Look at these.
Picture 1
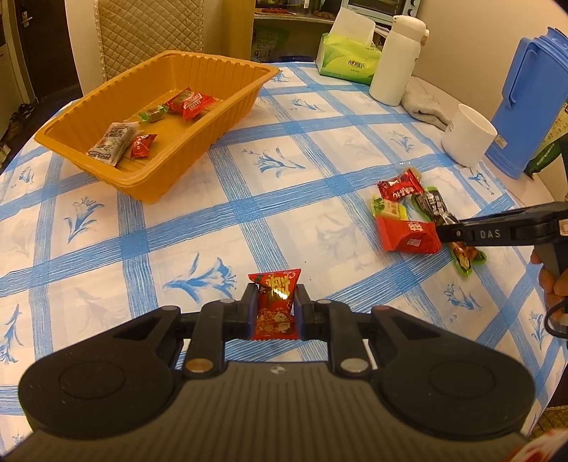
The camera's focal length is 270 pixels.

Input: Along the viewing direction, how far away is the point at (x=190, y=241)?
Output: Approximately 8.8 inches.
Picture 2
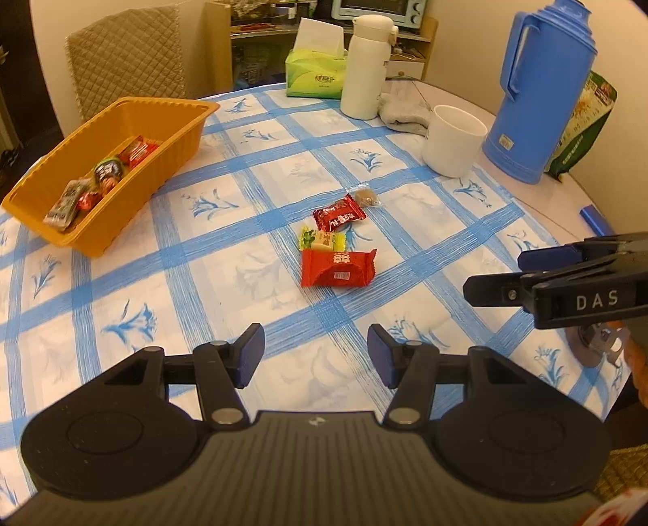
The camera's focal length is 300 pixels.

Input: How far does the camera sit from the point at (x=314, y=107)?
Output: Approximately 19.4 inches.
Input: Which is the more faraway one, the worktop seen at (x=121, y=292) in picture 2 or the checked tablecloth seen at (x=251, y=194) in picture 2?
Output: The checked tablecloth.
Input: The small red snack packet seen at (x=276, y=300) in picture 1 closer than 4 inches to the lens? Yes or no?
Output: No.
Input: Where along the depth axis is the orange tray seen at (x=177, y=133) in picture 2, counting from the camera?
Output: Approximately 11.9 inches.
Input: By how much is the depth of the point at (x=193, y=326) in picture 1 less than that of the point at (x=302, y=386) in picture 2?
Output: 5.0 inches.
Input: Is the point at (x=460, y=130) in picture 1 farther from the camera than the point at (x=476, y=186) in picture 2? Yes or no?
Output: No.
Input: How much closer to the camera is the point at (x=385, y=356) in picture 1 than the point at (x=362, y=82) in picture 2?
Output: 14.0 inches.
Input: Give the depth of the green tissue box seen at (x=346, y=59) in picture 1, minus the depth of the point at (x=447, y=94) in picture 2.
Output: -8.1 inches.
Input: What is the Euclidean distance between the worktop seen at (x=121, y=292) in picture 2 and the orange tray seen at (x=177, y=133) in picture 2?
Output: Approximately 7.3 inches.
